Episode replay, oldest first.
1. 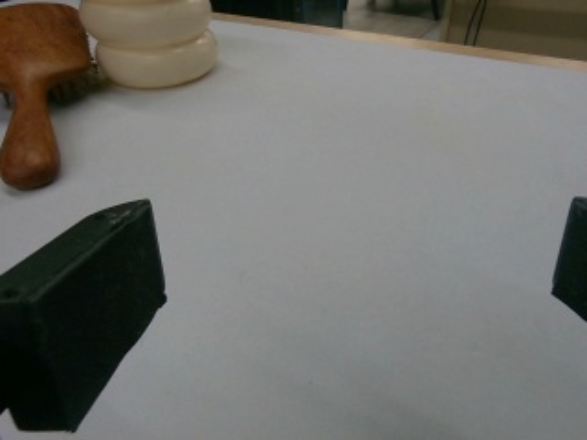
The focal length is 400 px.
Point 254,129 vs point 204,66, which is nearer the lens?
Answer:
point 254,129
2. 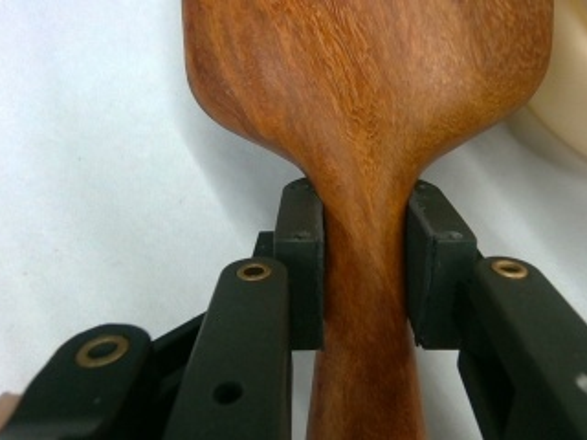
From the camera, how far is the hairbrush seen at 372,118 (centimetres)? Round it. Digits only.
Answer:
7
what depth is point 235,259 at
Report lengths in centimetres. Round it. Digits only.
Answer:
12
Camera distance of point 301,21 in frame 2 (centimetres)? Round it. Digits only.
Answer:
7
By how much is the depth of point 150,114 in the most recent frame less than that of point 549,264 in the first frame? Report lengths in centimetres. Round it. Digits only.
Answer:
4
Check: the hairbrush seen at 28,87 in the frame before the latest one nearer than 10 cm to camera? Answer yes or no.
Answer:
No.
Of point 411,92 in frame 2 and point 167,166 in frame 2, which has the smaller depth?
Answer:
point 411,92 in frame 2
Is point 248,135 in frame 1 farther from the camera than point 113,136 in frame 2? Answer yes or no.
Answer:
Yes.
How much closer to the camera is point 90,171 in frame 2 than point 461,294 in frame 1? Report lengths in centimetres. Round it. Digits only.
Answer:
3
